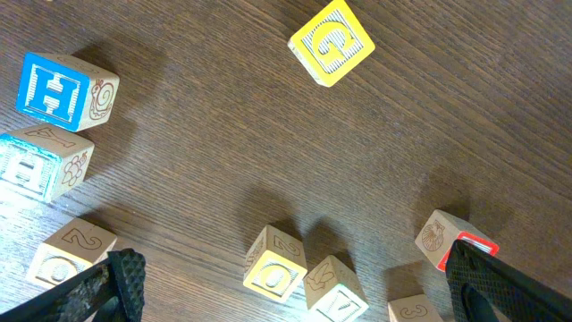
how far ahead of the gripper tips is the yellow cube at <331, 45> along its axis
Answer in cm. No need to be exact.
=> 8 centimeters
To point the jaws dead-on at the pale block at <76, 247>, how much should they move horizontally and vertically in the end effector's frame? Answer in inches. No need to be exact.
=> 5 inches to the left, then 2 inches down
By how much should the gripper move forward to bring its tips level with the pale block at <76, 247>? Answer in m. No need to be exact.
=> 0.06 meters
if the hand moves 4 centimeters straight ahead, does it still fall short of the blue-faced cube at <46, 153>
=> yes
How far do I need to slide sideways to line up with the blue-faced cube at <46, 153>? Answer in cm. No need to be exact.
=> 12 centimeters to the left
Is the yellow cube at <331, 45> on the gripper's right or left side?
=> right
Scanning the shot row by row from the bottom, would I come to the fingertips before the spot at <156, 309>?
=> no
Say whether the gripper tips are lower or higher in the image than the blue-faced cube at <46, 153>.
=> lower
